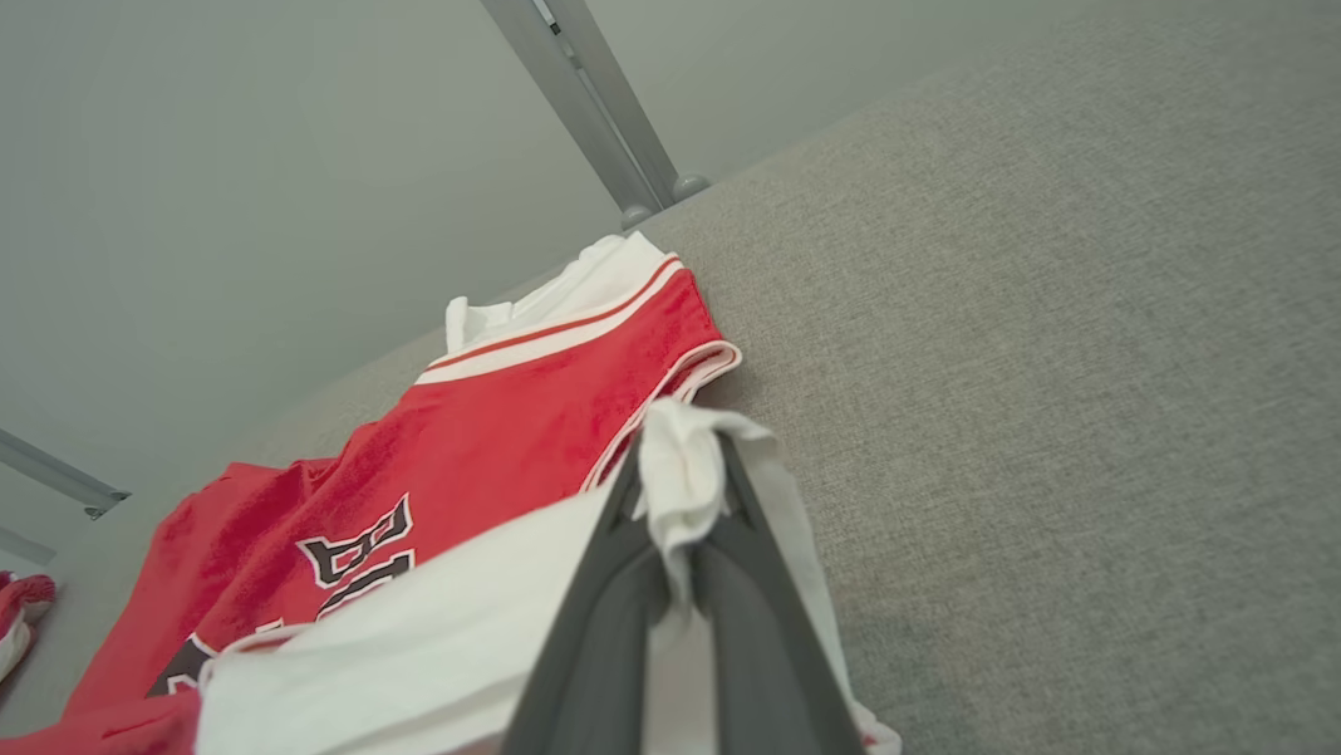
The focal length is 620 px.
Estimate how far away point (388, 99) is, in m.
0.594
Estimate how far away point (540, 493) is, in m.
0.233
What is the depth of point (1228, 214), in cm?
18.8
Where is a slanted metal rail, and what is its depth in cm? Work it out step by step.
Pixel: (571, 78)
Edges: (538, 86), (606, 42)
Size in pixels = sqrt((606 - 538)^2 + (86 - 42)^2) = 81 px
Real size: about 7.7 cm
Depth = focal length * real size / size in pixels = 620 * 7.7 / 81 = 58.9 cm
